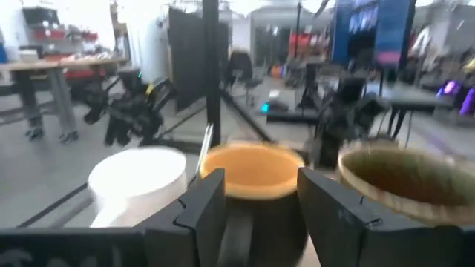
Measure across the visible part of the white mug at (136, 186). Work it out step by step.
True size ≈ 8.7 cm
Endpoints: (90, 188), (186, 185)
Size in pixels = √((186 − 90)² + (188 − 185)²) = 96 px
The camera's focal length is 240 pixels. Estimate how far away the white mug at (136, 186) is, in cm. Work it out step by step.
Distance = focal length × true size / size in pixels = 240 × 8.7 / 96 = 21.8 cm
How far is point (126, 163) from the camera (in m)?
0.262
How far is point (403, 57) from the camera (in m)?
0.789
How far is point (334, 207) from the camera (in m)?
0.074
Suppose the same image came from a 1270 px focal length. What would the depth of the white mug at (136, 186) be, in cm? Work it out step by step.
Distance = focal length × true size / size in pixels = 1270 × 8.7 / 96 = 115.1 cm
